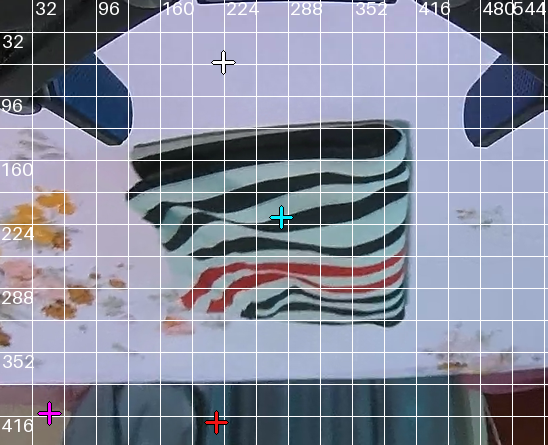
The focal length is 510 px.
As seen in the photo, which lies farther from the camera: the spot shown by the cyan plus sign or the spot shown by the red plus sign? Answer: spot shown by the red plus sign
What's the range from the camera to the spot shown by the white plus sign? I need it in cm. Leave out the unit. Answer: 35.0
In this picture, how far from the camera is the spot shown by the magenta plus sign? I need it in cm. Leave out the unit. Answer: 195.1
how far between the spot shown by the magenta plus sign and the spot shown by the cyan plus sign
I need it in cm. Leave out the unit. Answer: 198.8
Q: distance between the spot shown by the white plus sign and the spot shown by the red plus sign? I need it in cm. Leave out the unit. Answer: 167.5
